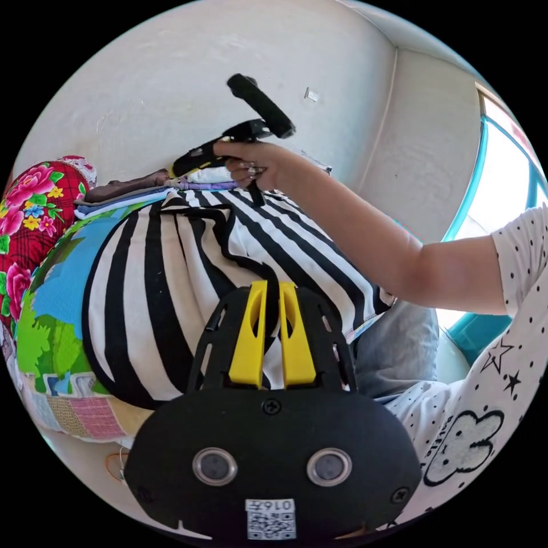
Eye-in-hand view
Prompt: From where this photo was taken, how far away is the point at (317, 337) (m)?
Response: 0.077 m

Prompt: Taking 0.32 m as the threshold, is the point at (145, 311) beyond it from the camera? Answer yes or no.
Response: No

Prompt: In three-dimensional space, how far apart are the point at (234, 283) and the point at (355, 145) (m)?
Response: 2.301 m

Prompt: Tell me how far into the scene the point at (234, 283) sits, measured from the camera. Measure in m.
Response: 0.264 m

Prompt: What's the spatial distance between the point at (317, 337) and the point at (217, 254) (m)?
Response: 0.283 m

